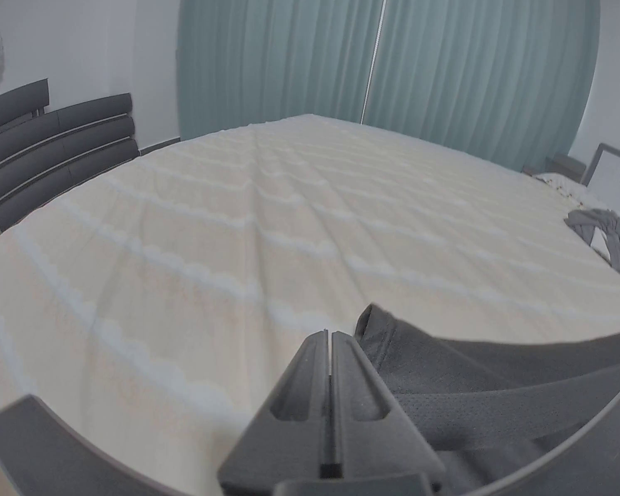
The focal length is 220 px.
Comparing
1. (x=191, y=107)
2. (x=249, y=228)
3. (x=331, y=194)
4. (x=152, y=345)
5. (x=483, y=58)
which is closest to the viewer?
(x=152, y=345)

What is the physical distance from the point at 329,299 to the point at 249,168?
270 millimetres

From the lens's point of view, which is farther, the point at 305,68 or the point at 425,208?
the point at 305,68

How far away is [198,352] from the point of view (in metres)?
0.120

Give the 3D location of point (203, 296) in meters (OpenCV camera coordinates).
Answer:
(-0.079, 0.036, 0.151)

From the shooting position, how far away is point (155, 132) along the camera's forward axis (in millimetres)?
1574

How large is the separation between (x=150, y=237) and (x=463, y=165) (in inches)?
35.16

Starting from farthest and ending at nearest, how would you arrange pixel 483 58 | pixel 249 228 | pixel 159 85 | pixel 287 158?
pixel 159 85
pixel 483 58
pixel 287 158
pixel 249 228

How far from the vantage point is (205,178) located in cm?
30.2

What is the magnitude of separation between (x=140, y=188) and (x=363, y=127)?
97.9 centimetres

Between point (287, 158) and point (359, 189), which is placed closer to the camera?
point (359, 189)

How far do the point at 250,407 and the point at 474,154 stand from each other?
1.752 m

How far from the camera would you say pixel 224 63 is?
125.8 centimetres

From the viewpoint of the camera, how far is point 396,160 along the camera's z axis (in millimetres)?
486

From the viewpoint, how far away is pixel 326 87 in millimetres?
1204

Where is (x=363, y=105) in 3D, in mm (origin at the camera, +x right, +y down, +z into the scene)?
(345, -940, 1209)

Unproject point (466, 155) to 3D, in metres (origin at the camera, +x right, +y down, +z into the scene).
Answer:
(0.794, -0.457, 0.861)

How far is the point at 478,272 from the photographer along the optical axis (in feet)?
0.652

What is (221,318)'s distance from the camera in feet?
0.459

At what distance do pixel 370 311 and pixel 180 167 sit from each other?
36.9 centimetres

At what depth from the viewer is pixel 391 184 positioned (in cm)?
35.9

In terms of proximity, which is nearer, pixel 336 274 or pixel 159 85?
pixel 336 274

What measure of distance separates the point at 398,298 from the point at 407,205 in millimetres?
186
